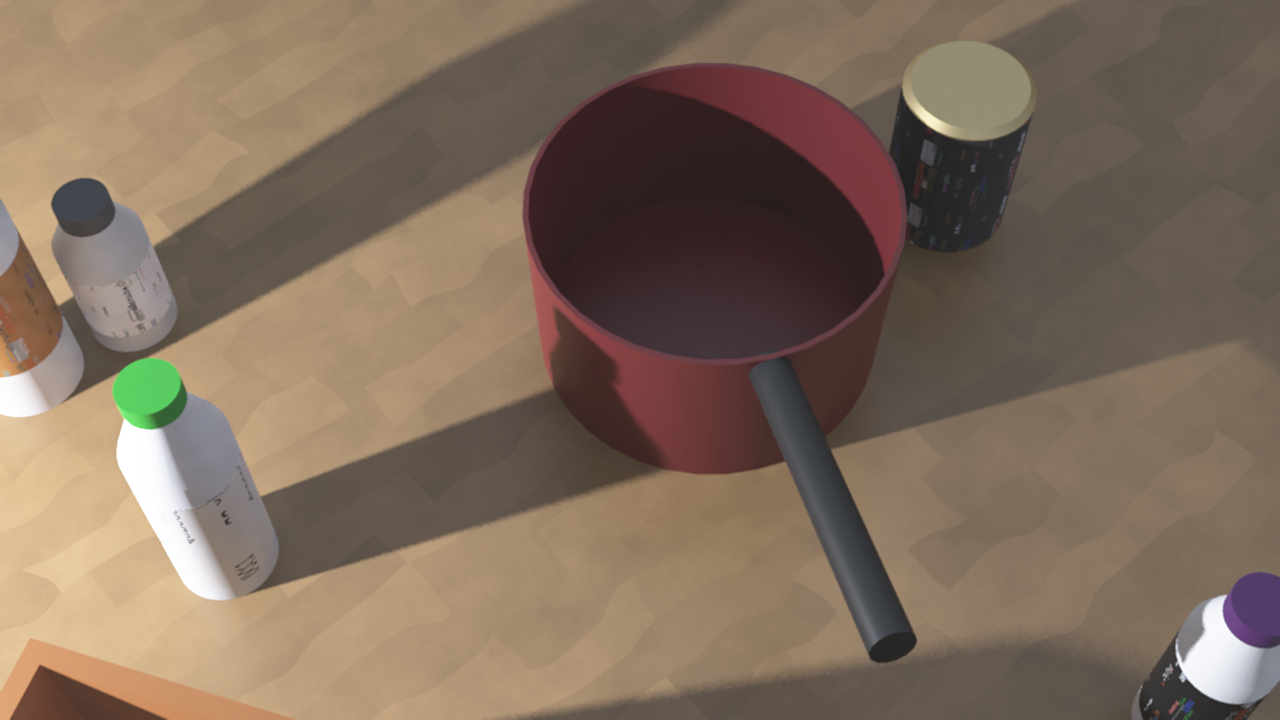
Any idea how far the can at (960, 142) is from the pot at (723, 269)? 16.0cm
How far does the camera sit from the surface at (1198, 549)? 86.1cm
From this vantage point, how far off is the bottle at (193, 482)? 75.1cm
